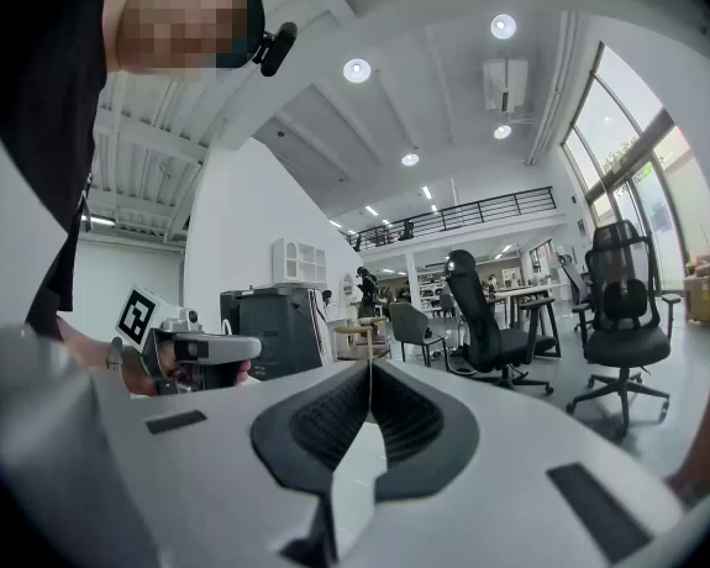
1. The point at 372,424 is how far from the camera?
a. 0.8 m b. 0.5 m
b. 0.5 m
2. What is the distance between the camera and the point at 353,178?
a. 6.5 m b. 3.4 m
a. 6.5 m
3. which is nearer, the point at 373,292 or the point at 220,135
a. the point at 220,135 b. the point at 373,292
a. the point at 220,135
